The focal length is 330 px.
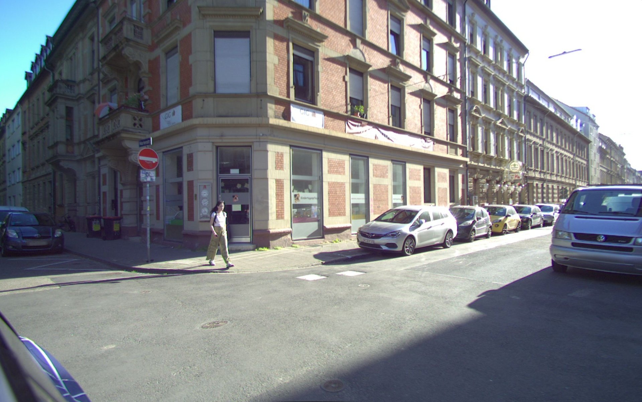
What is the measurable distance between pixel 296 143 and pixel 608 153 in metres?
88.8

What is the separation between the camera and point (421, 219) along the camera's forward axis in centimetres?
1074

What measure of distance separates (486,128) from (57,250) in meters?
26.8

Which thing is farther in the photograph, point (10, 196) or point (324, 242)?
point (10, 196)

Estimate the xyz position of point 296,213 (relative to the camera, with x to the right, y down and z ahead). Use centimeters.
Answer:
(-73, 51, 1248)

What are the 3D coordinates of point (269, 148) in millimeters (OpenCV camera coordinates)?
(-1580, -1663, 11222)

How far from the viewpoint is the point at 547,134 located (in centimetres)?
3720

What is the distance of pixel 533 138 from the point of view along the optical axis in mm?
33048

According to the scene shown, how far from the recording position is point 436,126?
19443mm

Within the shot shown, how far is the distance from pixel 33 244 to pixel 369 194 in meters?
12.6

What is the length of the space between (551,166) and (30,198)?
5429 centimetres

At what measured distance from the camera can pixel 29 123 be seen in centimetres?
3114

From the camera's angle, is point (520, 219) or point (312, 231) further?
point (520, 219)

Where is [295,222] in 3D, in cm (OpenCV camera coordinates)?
(-75, 79, 1201)

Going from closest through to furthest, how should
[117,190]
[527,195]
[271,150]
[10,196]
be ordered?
[271,150] < [117,190] < [527,195] < [10,196]

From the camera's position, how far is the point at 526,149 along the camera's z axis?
103ft

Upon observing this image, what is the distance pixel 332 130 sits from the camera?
43.0ft

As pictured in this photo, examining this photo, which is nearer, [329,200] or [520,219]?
[329,200]

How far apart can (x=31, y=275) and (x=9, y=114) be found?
162 ft

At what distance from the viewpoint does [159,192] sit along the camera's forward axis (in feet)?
42.3

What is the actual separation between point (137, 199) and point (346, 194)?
9316 mm

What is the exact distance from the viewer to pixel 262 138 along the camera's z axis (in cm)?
1121

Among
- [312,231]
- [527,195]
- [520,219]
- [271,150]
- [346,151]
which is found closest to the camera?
[271,150]
